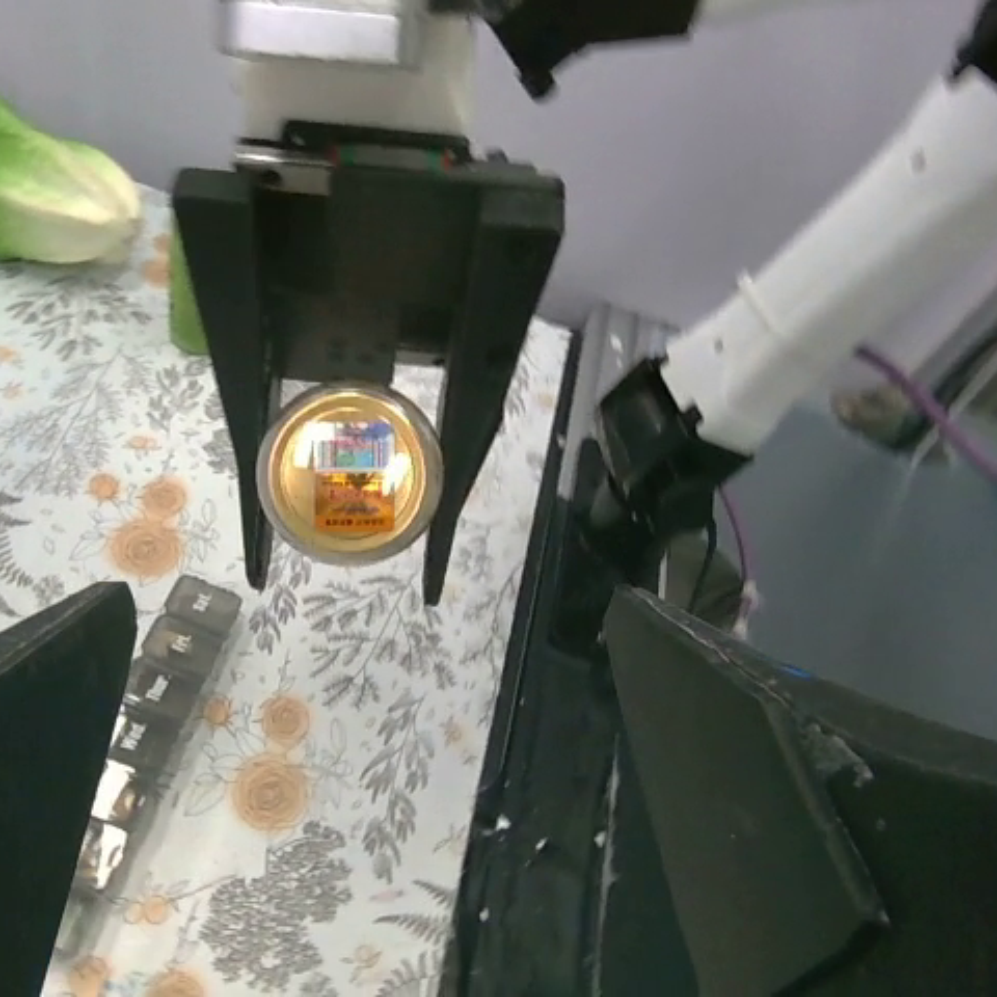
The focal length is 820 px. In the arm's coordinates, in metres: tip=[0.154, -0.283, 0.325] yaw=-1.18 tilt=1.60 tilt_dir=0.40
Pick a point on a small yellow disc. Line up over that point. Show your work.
Small yellow disc: at (349, 468)
Going straight down, the gripper lands at: (239, 973)
Error right in the image ≈ -0.003 m
Error up in the image ≈ 0.045 m
Image right, in the arm's axes = (cos(yaw), sin(yaw)) = (cos(-1.18), sin(-1.18)) = (0.381, -0.925)
Image up, in the arm's axes = (-sin(yaw), cos(yaw)) = (0.925, 0.381)
Move = error right · image right + error up · image up = -0.003 · (0.381, -0.925) + 0.045 · (0.925, 0.381) = (0.040, 0.020) m
New position = tip + move = (0.154, -0.283) + (0.040, 0.020) = (0.194, -0.263) m
Length of the move = √(0.040² + 0.020²) = 0.045 m
Lined up before moving (within 0.02 m)? 0.045 ≥ 0.02, so no
